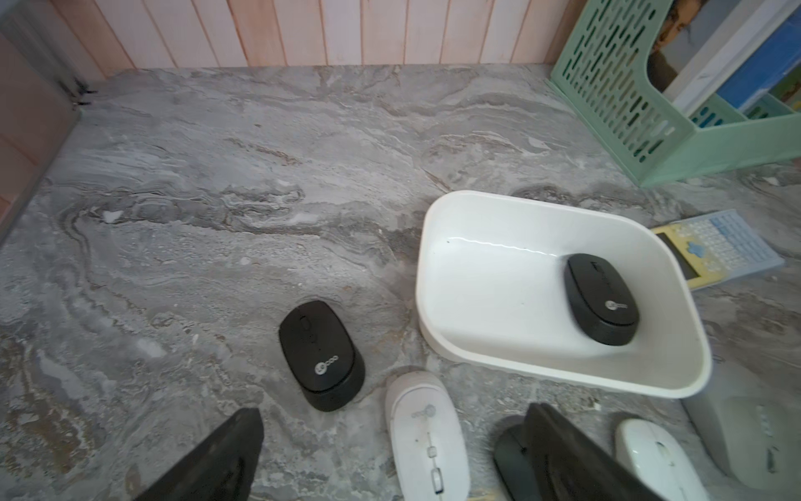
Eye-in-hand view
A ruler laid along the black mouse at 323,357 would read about four inches.
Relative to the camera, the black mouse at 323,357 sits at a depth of nine inches.
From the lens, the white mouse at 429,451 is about eight inches away.
